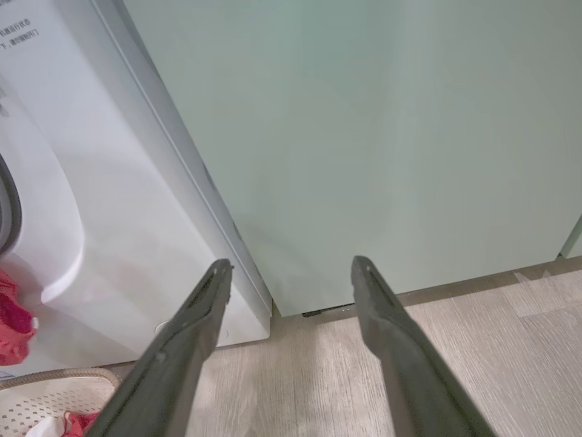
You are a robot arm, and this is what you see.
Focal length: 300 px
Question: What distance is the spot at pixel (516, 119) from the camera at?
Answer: 0.26 meters

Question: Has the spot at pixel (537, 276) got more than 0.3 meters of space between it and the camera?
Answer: yes

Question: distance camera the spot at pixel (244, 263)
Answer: 0.40 meters

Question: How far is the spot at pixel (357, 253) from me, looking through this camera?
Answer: 0.37 meters

